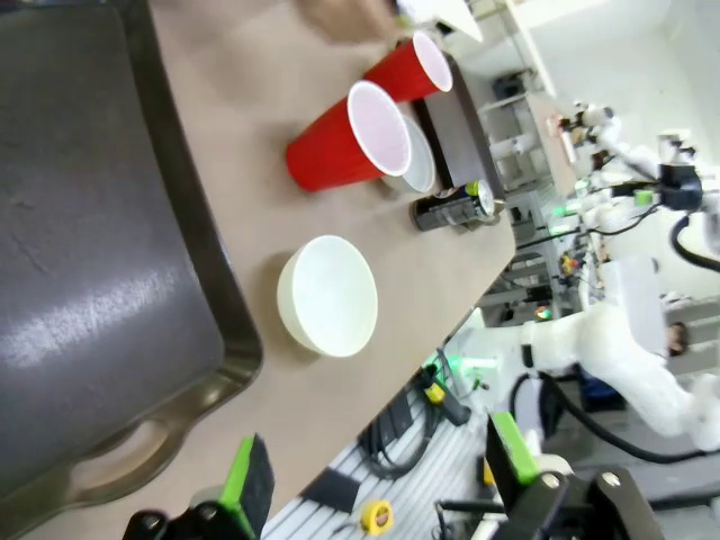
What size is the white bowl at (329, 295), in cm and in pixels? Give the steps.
True span ≈ 10.9 cm
Opposite edges: (326, 235), (326, 356)
Apparent span = 356 − 235 = 121 px
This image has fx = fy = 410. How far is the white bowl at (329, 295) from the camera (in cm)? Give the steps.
Distance from the camera = focal length × true span / apparent span = 410 × 10.9 / 121 = 36.9 cm
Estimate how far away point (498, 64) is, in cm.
320.3
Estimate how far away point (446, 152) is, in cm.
74.3
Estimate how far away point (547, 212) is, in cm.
218.5
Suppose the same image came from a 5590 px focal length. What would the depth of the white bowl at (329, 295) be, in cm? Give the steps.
Distance from the camera = focal length × true span / apparent span = 5590 × 10.9 / 121 = 503.6 cm
